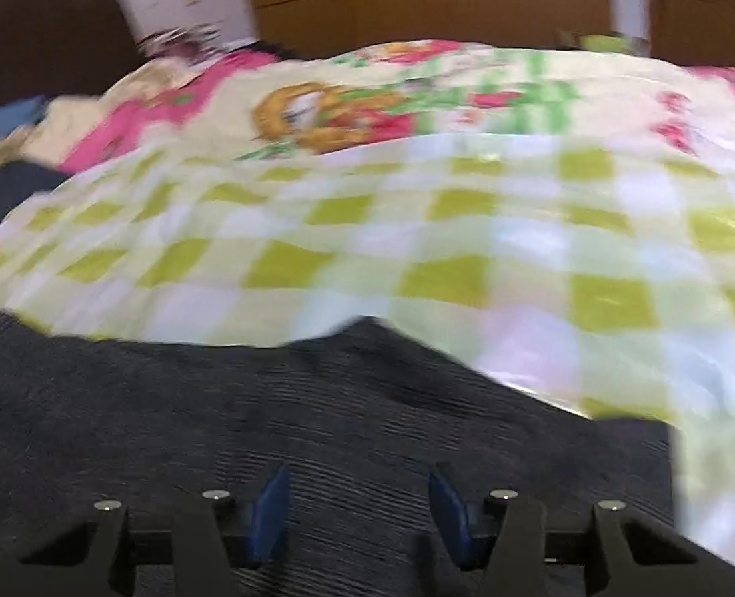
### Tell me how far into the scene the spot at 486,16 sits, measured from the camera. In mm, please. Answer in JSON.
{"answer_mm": 1871}

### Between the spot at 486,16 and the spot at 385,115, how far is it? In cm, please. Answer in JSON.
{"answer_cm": 166.1}

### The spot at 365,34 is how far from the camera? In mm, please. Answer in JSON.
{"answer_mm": 2064}

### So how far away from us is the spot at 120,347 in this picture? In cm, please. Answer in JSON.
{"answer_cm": 24.0}

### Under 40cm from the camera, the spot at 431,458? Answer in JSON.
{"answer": true}

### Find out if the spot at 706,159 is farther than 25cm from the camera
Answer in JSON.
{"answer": true}

